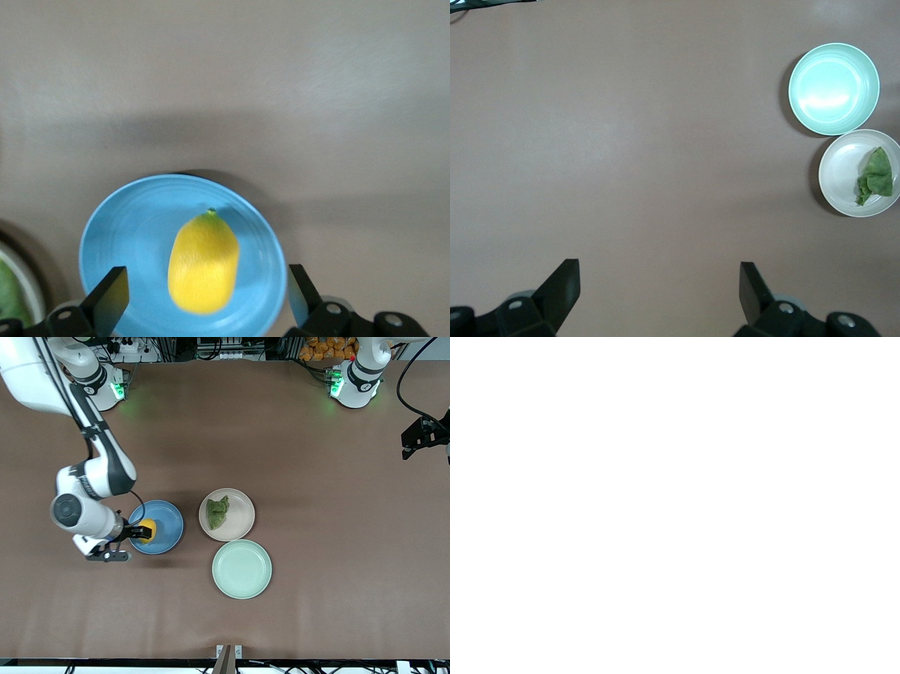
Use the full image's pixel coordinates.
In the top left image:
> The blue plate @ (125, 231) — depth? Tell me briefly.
About 26.9 centimetres from the camera.
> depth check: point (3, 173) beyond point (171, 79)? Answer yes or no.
Yes
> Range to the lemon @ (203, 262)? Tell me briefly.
Estimated at 21.0 centimetres.
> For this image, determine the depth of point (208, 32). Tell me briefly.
About 23.0 centimetres from the camera.
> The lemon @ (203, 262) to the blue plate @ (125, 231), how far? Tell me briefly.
10.1 centimetres or so.
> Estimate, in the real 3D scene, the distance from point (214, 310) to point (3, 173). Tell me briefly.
The distance is about 25.6 centimetres.
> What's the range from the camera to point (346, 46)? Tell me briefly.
It's about 22.1 centimetres away.
